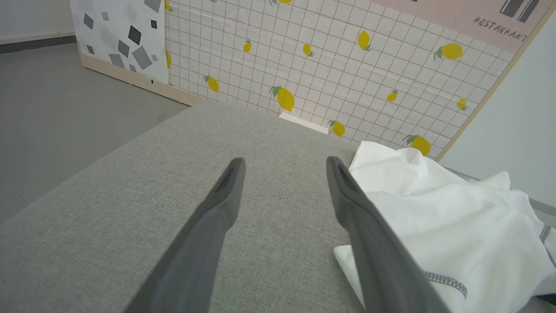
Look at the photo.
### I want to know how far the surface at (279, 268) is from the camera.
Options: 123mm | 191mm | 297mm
191mm

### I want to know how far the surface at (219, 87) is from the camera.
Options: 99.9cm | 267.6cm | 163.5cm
99.9cm

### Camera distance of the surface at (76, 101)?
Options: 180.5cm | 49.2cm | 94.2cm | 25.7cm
94.2cm

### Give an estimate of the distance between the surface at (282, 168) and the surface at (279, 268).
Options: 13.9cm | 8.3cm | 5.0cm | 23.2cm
13.9cm

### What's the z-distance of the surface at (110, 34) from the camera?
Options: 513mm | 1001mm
1001mm

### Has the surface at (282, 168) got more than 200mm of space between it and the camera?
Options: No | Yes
Yes

